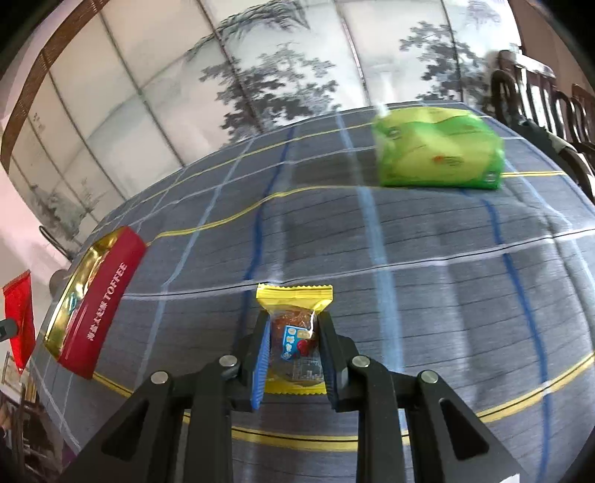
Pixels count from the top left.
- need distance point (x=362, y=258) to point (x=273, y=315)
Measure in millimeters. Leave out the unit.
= 81
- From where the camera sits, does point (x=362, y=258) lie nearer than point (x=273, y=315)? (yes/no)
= No.
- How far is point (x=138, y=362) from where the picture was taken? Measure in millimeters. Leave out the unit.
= 165
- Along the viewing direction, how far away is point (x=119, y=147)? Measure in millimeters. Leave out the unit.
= 891
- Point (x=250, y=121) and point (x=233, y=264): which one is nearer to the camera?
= point (x=233, y=264)
